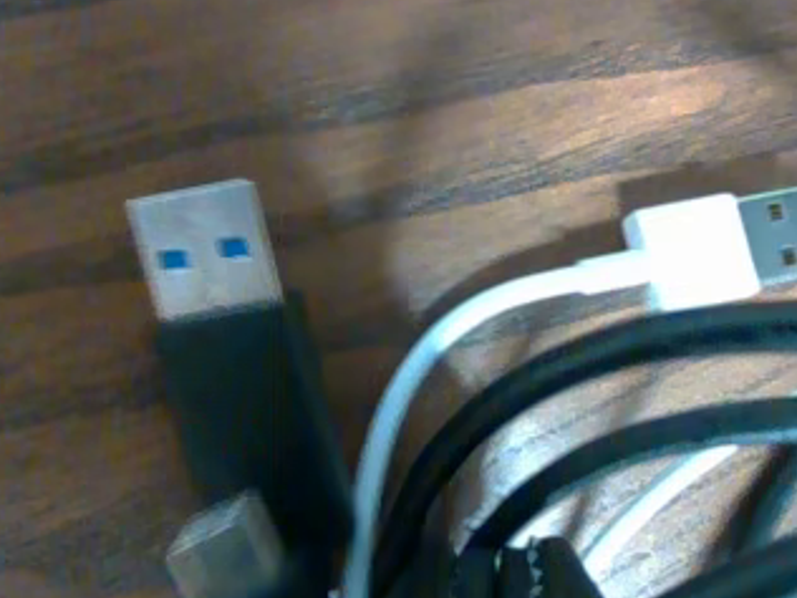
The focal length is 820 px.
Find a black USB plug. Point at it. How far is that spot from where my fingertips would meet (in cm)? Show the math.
Where the fingertips would meet: at (487, 583), depth: about 9.5 cm
Black USB plug: at (240, 359), depth: about 8.4 cm
Forward = object depth - fingertip depth = 8.4 - 9.5 = -1.1 cm
Right of the fingertips: about -2.5 cm
Down from the fingertips: about -2.7 cm
Total distance = sqrt(forward^2 + right^2 + down^2) = sqrt((-1.1)^2 + (-2.5)^2 + (-2.7)^2) = 3.8 cm
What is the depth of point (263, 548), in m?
0.084
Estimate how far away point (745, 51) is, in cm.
10.8
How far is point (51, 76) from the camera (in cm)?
7.8
